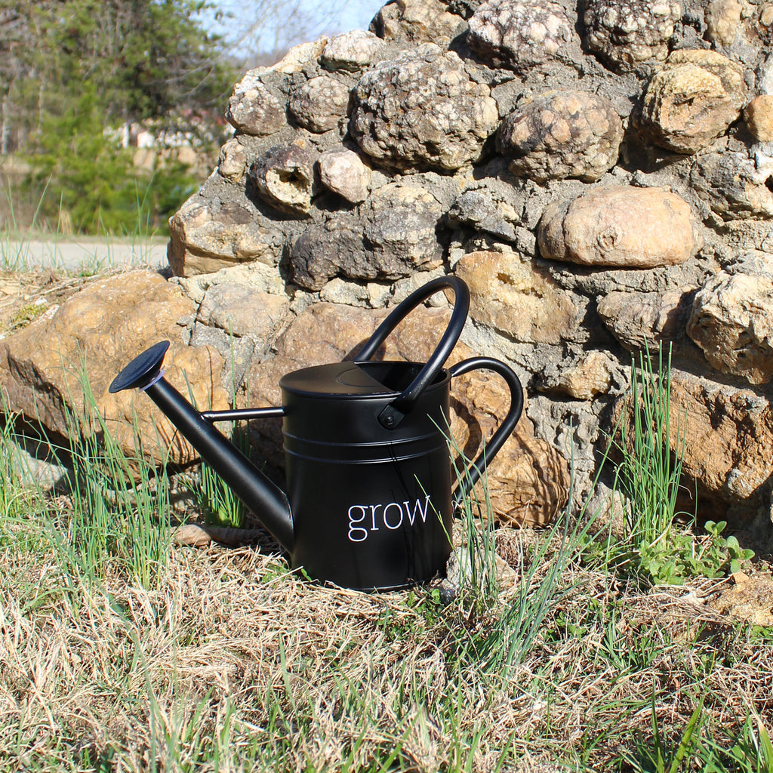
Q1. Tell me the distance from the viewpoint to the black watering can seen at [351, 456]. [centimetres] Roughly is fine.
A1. 96 centimetres.

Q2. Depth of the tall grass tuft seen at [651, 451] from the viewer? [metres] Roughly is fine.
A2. 0.98 metres.

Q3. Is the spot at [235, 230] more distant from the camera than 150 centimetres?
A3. No.

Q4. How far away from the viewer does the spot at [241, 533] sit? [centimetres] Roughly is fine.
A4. 110 centimetres.

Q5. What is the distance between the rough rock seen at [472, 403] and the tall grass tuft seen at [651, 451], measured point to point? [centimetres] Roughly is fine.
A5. 22 centimetres.

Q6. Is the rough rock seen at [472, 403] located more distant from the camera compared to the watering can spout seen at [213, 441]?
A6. Yes.

